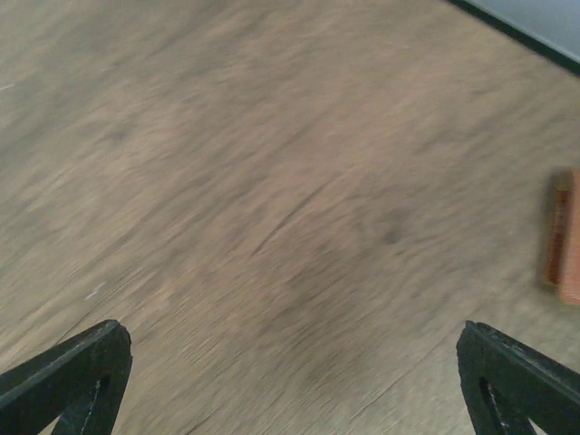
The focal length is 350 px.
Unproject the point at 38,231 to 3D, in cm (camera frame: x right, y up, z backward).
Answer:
(-19.4, -1.1, -27.2)

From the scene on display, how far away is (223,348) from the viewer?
0.722ft

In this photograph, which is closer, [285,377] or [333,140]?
[285,377]

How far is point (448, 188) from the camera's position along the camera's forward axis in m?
0.22

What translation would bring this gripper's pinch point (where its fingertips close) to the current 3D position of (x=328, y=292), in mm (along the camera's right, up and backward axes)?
(23, -12, -123)

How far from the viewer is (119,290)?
244 mm

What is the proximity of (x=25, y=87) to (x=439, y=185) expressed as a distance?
36.6 cm

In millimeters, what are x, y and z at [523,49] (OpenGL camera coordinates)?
(164, 117, -243)

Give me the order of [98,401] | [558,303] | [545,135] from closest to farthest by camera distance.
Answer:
[98,401], [558,303], [545,135]

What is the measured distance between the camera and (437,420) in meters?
0.19

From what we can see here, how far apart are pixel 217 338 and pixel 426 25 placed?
0.27 meters

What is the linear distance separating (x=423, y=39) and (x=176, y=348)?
0.28 meters

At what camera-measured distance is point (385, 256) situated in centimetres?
21.9

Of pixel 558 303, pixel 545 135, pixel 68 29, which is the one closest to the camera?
pixel 558 303

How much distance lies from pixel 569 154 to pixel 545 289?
8.7 centimetres

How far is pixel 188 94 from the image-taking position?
0.933ft

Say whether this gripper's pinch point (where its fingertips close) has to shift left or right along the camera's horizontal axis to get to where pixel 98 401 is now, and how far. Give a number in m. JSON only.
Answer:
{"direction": "left", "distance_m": 0.046}

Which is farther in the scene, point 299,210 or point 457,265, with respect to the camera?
point 299,210

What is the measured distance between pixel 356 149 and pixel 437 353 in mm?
137

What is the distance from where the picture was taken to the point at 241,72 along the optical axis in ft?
0.92

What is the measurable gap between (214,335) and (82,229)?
0.436 feet

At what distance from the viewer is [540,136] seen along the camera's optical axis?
0.22 meters

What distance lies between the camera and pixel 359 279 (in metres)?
0.22

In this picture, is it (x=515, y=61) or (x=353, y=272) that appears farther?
(x=515, y=61)

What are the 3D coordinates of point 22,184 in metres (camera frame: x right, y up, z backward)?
(-0.220, 0.027, -0.289)

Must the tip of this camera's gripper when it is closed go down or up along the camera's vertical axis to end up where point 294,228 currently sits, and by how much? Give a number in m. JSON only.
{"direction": "up", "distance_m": 0.027}

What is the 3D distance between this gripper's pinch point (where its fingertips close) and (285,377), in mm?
129
